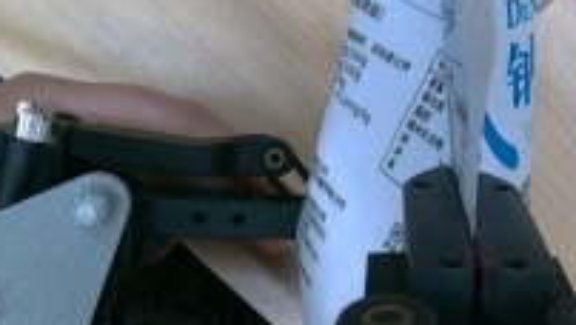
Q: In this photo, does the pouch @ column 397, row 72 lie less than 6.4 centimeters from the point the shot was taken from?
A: Nope
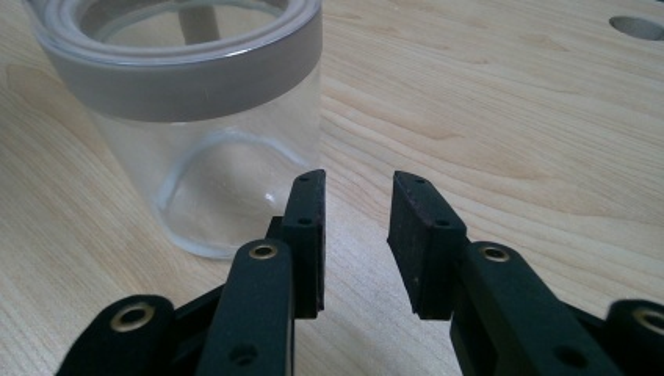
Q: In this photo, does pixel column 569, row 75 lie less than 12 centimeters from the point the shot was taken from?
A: Nope
